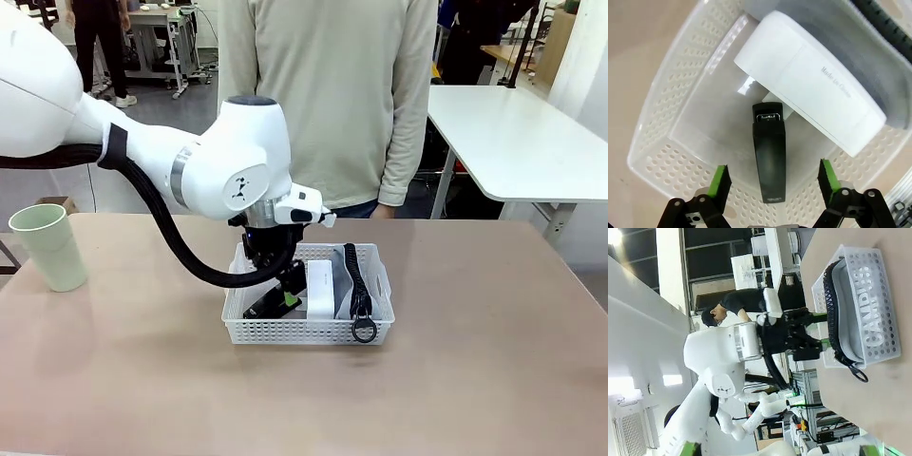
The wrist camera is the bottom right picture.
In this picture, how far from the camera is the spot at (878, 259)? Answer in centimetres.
50.6
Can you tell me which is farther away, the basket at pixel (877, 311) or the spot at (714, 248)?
spot at (714, 248)
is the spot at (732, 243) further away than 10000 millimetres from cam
no
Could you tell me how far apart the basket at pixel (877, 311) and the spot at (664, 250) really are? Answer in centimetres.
561.5
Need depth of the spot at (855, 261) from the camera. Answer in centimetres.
49.3
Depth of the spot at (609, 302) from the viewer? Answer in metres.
3.560
